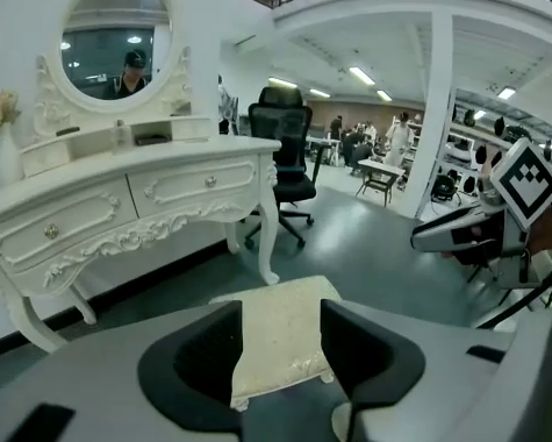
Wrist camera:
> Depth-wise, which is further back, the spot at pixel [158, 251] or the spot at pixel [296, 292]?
The spot at pixel [158, 251]
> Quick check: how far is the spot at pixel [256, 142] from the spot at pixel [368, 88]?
6167 millimeters
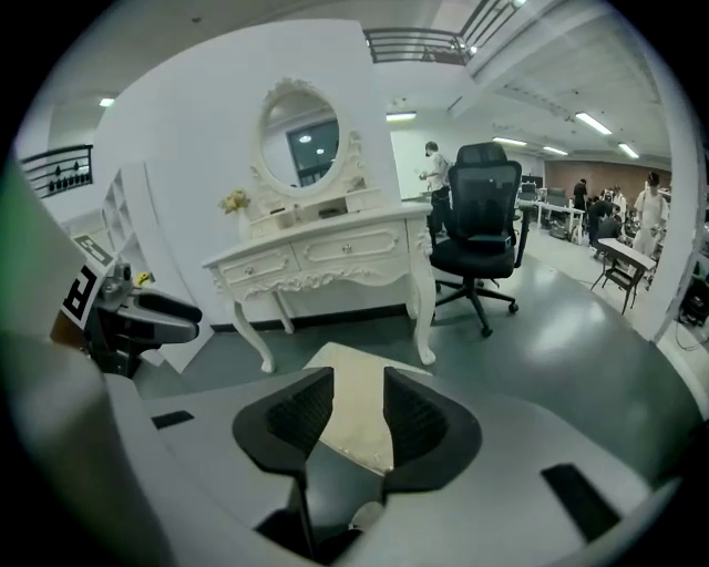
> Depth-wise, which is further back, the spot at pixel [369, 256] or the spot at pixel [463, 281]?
The spot at pixel [463, 281]
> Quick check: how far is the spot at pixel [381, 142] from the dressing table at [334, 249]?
664 millimeters
